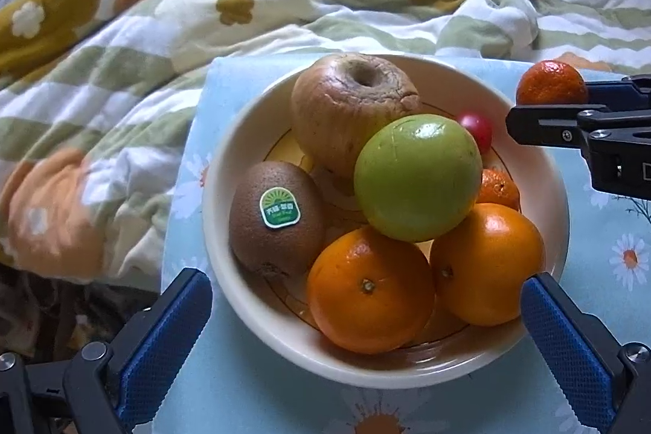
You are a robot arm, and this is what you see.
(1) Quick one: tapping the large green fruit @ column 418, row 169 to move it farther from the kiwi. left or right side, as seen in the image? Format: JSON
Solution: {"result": "left"}
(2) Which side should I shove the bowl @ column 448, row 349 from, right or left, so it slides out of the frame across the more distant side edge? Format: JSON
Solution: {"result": "right"}
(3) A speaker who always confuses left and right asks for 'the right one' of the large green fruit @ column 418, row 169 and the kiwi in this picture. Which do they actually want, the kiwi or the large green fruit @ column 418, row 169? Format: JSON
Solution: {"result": "the kiwi"}
